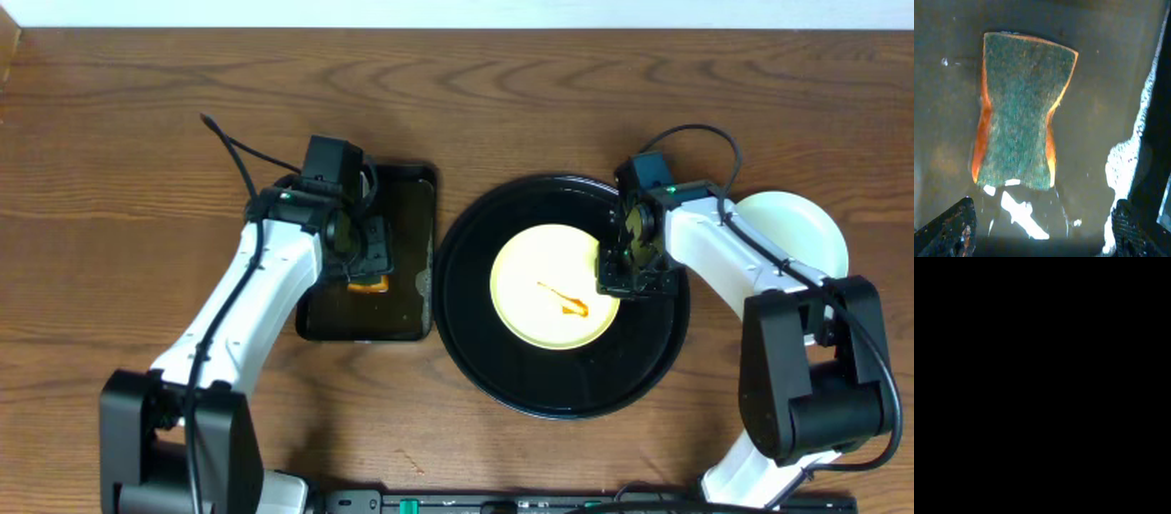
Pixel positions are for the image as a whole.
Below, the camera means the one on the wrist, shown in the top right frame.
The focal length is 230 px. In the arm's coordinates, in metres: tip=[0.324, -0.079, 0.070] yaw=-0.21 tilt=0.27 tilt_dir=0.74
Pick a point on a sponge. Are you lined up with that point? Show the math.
Sponge: pixel (1017, 110)
Going straight down, the gripper lands at: (1030, 166)
Gap right in the picture ≈ -0.006 m
Gap up in the picture ≈ 0.034 m
Picture right, in the arm's axes = (cos(yaw), sin(yaw)) = (cos(-0.21), sin(-0.21)) = (0.978, -0.208)
Picture up, in the arm's axes = (-sin(yaw), cos(yaw)) = (0.208, 0.978)
Move = gap right · picture right + gap up · picture up = -0.006 · (0.978, -0.208) + 0.034 · (0.208, 0.978) = (0.001, 0.035) m
Goal = tip + move = (0.324, -0.079) + (0.001, 0.035) = (0.325, -0.044) m
Length of the move = √(0.001² + 0.035²) = 0.035 m
Lined up (within 0.02 m)? 0.035 ≥ 0.02, so no
